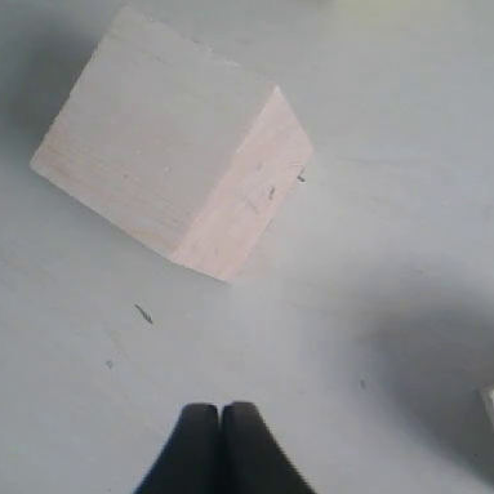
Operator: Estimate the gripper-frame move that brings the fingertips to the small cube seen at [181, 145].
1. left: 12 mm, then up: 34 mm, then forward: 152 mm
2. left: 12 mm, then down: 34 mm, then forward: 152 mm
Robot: 1.
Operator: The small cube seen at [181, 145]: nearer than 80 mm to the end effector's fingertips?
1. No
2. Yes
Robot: 1.
